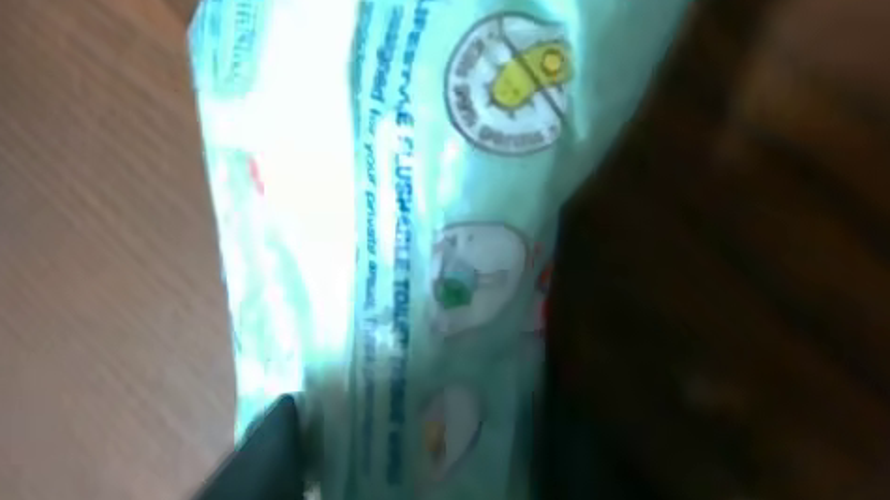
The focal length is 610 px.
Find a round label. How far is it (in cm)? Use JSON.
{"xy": [512, 57], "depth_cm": 6.2}
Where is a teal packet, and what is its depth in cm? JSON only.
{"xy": [437, 23], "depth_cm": 6.2}
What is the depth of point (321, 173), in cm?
7.0
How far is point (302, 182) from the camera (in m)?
0.072
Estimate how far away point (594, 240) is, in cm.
9.0
